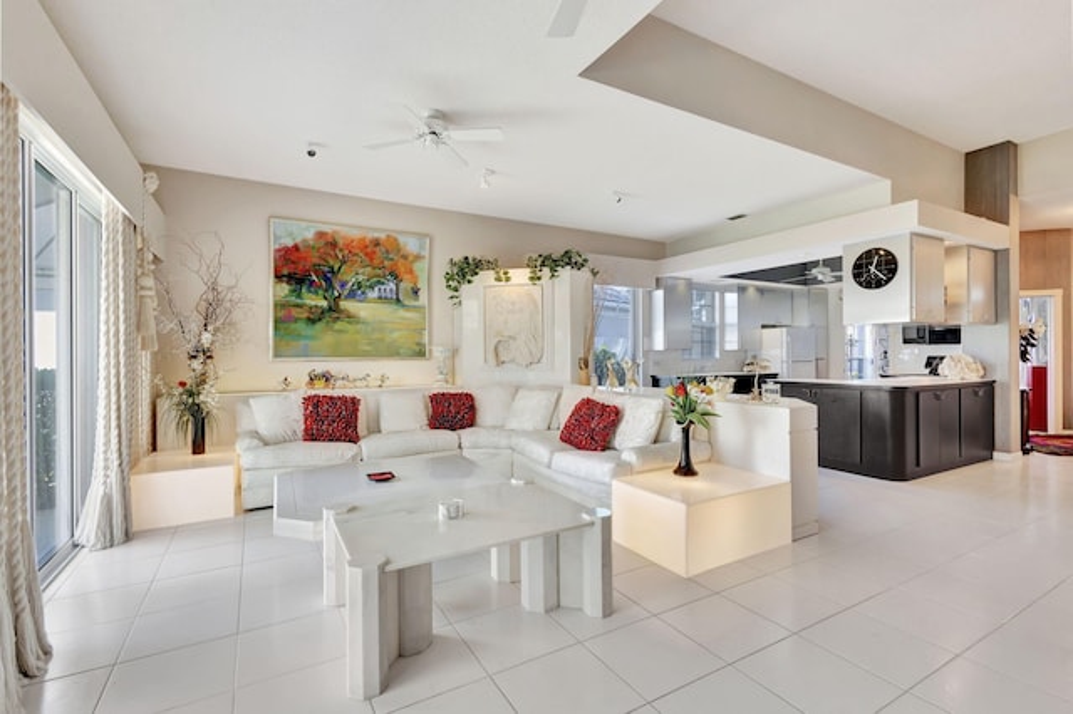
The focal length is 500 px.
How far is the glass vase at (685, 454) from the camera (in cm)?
348.8
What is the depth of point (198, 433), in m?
4.207
